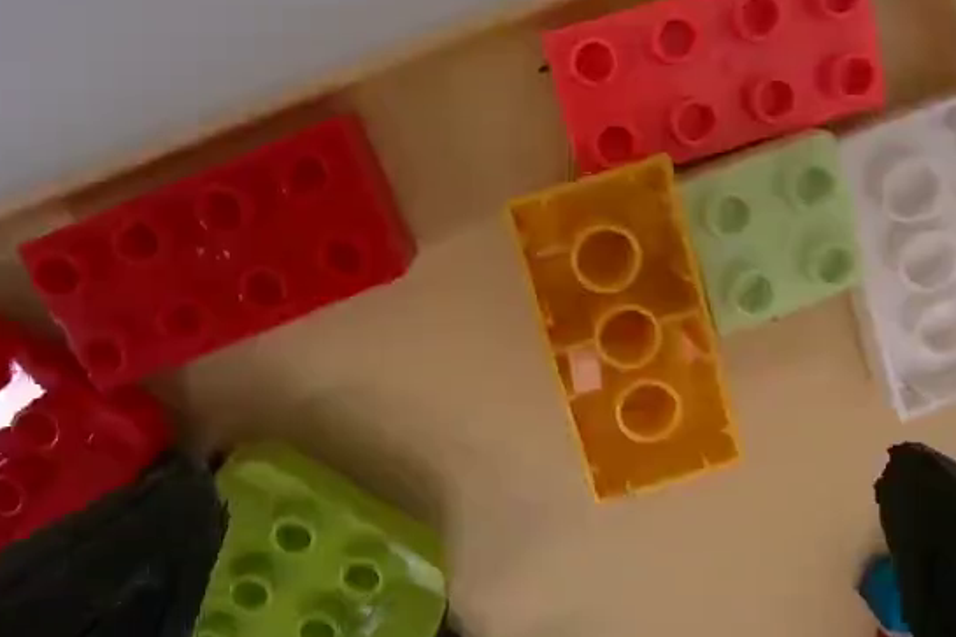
Q: If I crop the image to keep only what lies right of the gripper, will the smaller pale green brick seen at 772,232 still be in the crop?
A: yes
Q: Putting the yellow-orange brick seen at 627,337 and the smaller pale green brick seen at 772,232 in a lunchbox without changing their sideways order in the image, on which side does the smaller pale green brick seen at 772,232 end up: right or left?
A: right
Q: Would the yellow-orange brick seen at 627,337 mostly fit inside a crop of the image's left half?
A: no
